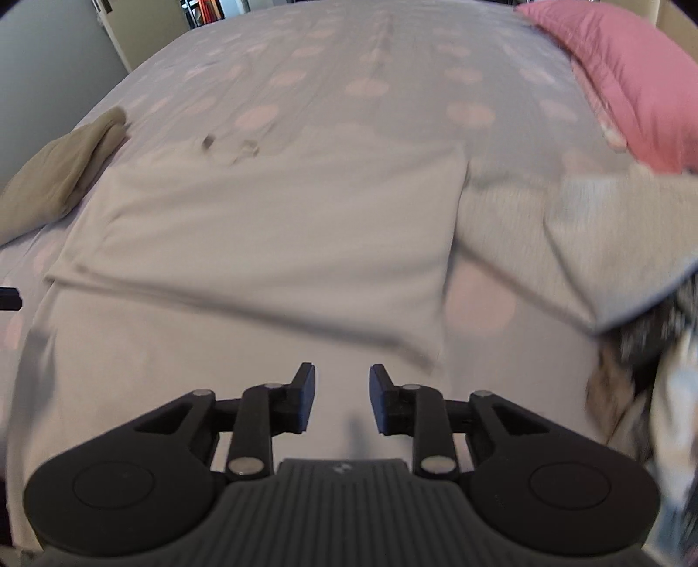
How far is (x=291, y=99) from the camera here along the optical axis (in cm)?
47.6

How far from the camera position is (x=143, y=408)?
0.260m

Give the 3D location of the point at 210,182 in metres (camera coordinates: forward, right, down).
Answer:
(0.377, -0.170, -0.143)

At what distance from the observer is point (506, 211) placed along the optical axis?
0.978 feet

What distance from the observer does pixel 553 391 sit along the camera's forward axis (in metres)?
0.224

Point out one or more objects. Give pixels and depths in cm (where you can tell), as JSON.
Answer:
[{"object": "grey garment", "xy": [580, 244], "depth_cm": 24.8}, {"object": "sweatshirt", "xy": [279, 244]}]

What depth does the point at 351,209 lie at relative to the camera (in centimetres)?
32.2

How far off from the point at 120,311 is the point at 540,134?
60.6cm

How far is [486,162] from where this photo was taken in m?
0.316

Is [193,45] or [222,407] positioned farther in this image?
[193,45]

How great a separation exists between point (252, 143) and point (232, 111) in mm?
139

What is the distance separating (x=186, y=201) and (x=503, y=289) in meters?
0.381

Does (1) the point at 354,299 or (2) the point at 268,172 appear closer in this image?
(1) the point at 354,299

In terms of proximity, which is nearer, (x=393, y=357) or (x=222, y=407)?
(x=222, y=407)

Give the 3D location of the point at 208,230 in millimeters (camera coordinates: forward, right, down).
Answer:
(349, -155, -72)

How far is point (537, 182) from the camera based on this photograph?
313 millimetres

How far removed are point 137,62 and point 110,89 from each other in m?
0.273

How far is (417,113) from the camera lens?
1.359ft
